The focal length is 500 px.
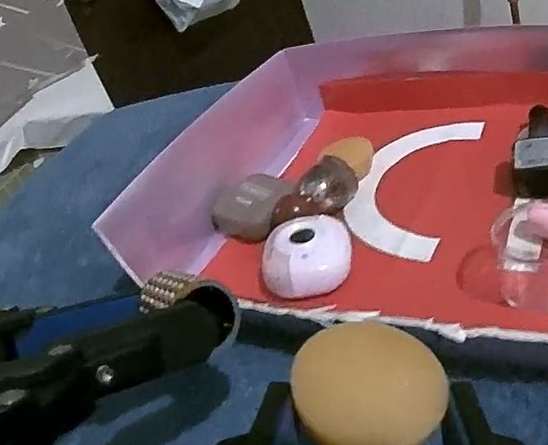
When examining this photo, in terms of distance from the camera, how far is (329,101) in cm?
40.3

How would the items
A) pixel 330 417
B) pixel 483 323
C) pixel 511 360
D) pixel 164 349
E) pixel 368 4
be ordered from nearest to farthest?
1. pixel 330 417
2. pixel 164 349
3. pixel 511 360
4. pixel 483 323
5. pixel 368 4

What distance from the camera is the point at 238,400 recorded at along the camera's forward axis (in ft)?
0.74

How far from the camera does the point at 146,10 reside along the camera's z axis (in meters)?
1.05

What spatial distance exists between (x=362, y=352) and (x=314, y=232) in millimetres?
146

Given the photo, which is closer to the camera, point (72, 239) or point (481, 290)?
point (481, 290)

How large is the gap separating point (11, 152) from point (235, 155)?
61.3 centimetres

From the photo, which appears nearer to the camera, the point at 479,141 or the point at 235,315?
the point at 235,315

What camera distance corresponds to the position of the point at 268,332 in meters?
0.25

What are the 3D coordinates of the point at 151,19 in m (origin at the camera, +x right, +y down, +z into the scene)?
(-0.296, -0.464, 1.066)

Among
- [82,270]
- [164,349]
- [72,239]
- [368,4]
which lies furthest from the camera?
[368,4]

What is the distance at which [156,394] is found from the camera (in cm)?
24.9

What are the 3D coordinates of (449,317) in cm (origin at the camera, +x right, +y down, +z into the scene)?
(7.9, 4.3, 21.4)

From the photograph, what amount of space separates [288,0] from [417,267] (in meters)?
1.43

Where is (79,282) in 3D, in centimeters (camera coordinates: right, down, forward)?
(-15.3, 4.3, 36.9)

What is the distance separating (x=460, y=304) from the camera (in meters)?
0.22

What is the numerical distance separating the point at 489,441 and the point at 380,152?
279 mm

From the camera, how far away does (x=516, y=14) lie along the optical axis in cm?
106.1

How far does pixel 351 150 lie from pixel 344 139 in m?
0.02

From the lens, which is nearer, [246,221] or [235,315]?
[235,315]

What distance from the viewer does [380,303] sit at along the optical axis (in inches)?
9.31

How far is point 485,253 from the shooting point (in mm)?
236

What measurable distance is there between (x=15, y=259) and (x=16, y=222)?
0.10 m
